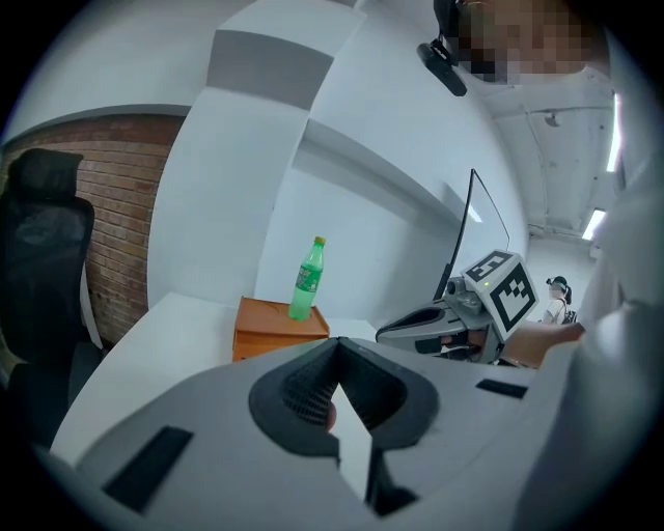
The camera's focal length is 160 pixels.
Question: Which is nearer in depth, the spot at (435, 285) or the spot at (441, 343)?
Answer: The spot at (441, 343).

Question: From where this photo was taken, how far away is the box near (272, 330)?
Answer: 13.4 in.

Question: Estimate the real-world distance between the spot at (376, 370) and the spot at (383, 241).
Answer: 33.4 in.

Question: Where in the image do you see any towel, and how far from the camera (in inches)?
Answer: I can't tell, because I don't see any towel.

